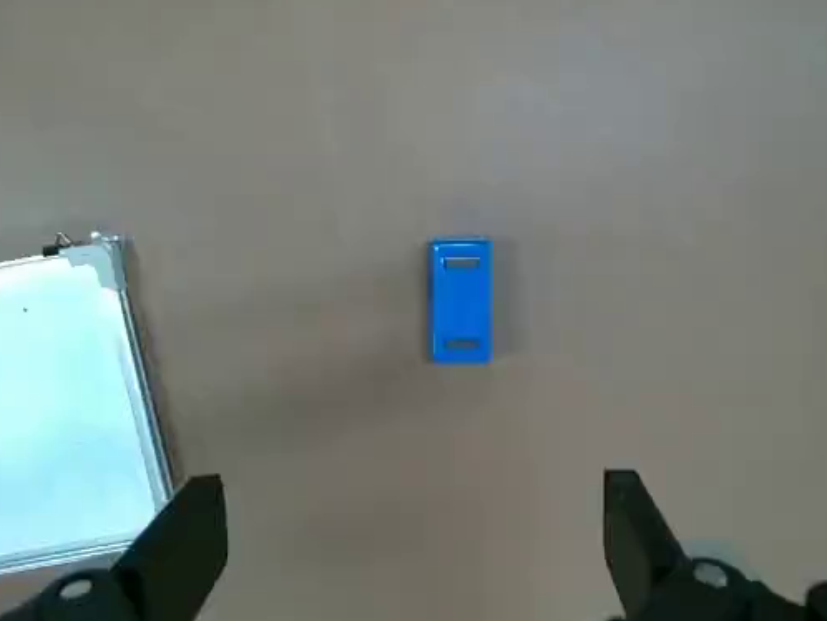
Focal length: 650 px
Q1. gripper pushed 0.66 metres where it points... still short of the eraser?
A1. nope

Q2. How far do the fingertips need to slide left or right to match up with the eraser? Answer in a sentence.
A2. The TCP must translate sideways to align with the eraser, by 0.009 metres right.

